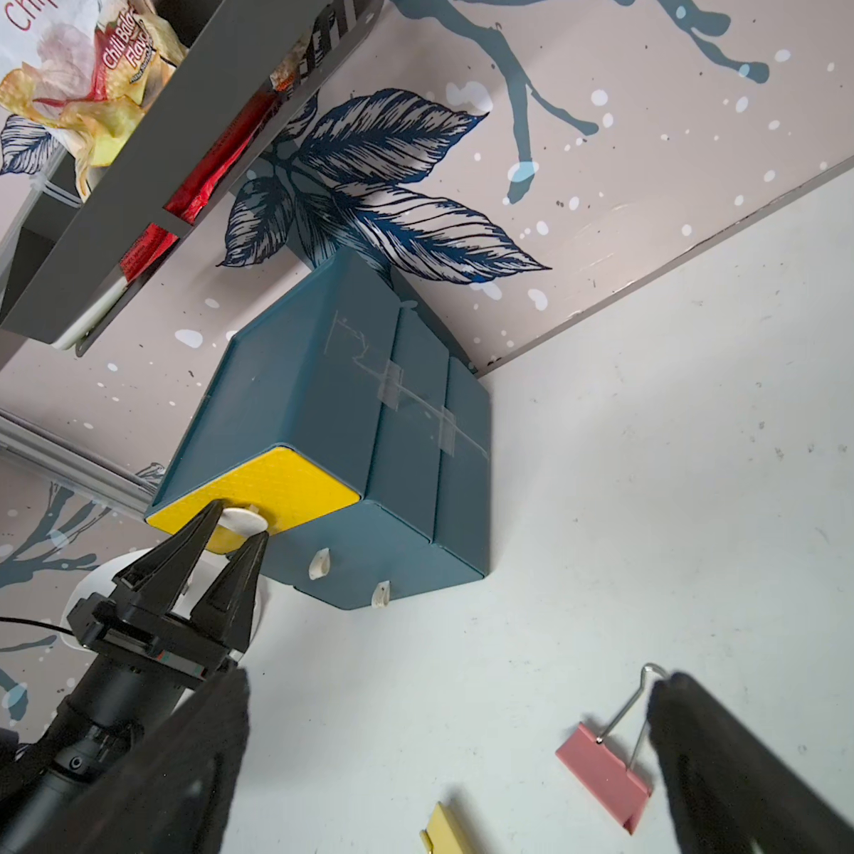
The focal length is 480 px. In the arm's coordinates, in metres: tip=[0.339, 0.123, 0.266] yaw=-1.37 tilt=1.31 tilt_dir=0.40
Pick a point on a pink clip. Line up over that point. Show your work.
Pink clip: pixel (601, 777)
Going straight down, the gripper lands at: (750, 841)
Error right in the picture ~ -0.072 m
Error up in the picture ~ 0.032 m
Picture right, in the arm's axes = (cos(yaw), sin(yaw)) = (cos(-1.37), sin(-1.37)) = (0.199, -0.980)
Picture up, in the arm's axes = (-sin(yaw), cos(yaw)) = (0.980, 0.199)
Move = error right * picture right + error up * picture up = -0.072 * (0.199, -0.980) + 0.032 * (0.980, 0.199) = (0.017, 0.077) m
Target = tip + move = (0.339, 0.123) + (0.017, 0.077) = (0.356, 0.200) m
Distance to move = sqrt(0.017**2 + 0.077**2) = 0.079 m
Lined up before the move (within 0.02 m)? 0.079 >= 0.02, so no
